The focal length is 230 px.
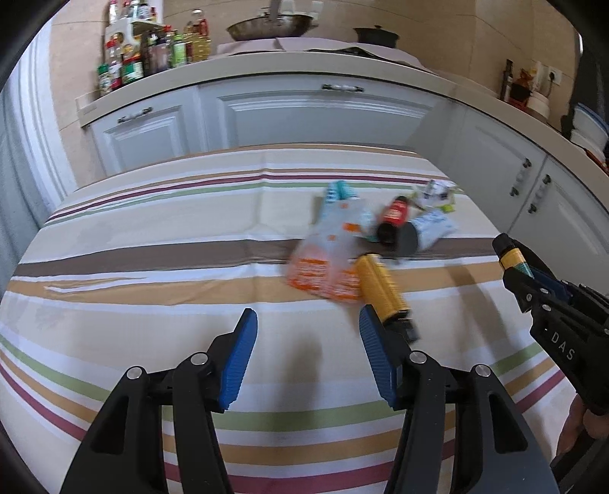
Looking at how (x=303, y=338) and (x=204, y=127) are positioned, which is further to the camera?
(x=204, y=127)

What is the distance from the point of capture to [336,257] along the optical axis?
0.156 m

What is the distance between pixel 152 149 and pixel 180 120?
13.1 centimetres

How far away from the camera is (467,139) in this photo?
563 mm

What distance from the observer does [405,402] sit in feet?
0.204

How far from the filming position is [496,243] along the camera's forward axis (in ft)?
0.507

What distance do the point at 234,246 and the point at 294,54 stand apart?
0.552 m

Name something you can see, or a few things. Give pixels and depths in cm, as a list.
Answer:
- yellow-labelled bottle [381,287]: 14.6 cm
- red-labelled bottle [394,219]: 19.1 cm
- orange-printed plastic bag [326,262]: 15.8 cm

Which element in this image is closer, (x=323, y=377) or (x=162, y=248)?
(x=323, y=377)

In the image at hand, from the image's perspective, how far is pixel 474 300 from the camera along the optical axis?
0.161 meters

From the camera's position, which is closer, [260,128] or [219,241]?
[219,241]

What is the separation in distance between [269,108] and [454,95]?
2.007ft

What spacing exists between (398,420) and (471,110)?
32.85 inches

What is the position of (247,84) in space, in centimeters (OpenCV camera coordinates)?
(-16.0, -45.0, 47.8)

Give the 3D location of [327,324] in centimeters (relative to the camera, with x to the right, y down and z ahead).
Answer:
(1.3, 4.6, 14.9)

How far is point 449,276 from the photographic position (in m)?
0.179

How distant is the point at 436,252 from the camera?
0.199m

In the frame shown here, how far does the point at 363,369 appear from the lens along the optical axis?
0.128 meters
